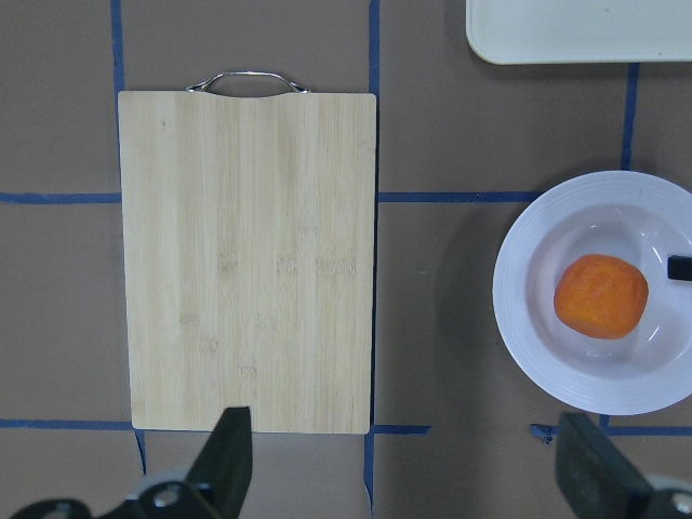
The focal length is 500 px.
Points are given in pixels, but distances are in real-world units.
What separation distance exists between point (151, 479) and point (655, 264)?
21.86 inches

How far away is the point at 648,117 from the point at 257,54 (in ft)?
1.224

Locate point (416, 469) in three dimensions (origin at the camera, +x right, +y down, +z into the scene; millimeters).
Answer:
(71, 218, 526)

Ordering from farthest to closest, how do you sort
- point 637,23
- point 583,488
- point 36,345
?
point 36,345 → point 637,23 → point 583,488

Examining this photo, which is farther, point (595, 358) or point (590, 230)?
point (595, 358)

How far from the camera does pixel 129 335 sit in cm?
50.4

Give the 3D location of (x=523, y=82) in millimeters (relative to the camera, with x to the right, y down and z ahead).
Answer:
(164, -168, 469)

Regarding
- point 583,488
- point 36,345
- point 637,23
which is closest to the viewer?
point 583,488

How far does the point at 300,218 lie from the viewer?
0.484m

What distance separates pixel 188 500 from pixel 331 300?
1.286 ft

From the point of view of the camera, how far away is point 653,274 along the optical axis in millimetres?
484

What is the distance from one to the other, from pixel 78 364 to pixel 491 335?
42.5cm

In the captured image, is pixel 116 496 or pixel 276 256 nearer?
pixel 276 256

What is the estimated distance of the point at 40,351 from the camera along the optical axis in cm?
51.7

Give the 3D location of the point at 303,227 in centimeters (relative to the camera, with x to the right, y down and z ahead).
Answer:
(-4.4, -3.3, 48.5)

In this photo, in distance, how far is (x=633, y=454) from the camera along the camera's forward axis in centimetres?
52.1

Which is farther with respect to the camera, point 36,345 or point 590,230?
point 36,345

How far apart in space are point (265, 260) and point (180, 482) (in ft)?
1.264

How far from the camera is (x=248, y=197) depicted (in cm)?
48.2

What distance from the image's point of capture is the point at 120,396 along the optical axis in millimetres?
521

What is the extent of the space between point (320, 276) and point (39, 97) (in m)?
0.319

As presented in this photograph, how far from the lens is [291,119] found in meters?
0.471

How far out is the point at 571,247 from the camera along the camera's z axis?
468mm
